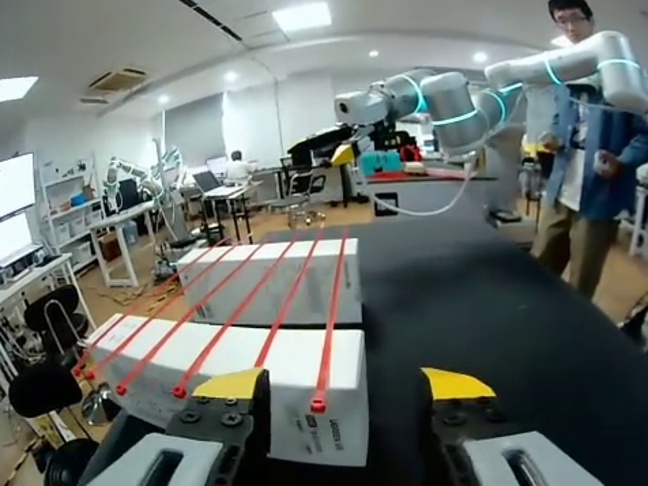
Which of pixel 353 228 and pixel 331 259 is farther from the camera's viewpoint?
pixel 353 228

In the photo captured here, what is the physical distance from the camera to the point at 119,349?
0.198 meters

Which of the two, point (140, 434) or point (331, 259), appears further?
point (331, 259)

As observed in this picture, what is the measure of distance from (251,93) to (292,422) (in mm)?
5847

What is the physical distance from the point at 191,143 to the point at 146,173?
3670mm

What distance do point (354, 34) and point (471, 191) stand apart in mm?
2794

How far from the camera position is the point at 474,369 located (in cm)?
27.5

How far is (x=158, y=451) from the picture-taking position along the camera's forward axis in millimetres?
56

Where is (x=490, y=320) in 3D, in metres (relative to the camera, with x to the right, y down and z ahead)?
(0.237, 0.111, 0.352)

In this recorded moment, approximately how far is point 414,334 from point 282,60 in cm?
462.9

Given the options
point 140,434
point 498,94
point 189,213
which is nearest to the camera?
point 140,434

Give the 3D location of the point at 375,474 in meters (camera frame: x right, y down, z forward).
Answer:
(0.038, 0.192, 0.179)

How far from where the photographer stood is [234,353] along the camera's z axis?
0.648 ft

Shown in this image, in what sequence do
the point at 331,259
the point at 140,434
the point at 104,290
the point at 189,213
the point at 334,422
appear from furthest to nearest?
the point at 189,213 > the point at 104,290 > the point at 331,259 > the point at 140,434 > the point at 334,422

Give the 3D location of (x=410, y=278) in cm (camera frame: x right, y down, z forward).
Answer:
(15.9, 6.6, 51.4)

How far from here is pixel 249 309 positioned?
1.364ft

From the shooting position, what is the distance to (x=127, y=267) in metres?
2.508

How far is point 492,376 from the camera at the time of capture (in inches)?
10.09

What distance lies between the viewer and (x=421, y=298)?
44.0cm

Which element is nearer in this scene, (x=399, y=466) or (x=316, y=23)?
(x=399, y=466)

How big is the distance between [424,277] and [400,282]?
4.9cm

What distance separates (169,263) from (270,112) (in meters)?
3.639

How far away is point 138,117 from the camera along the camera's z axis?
4.870m
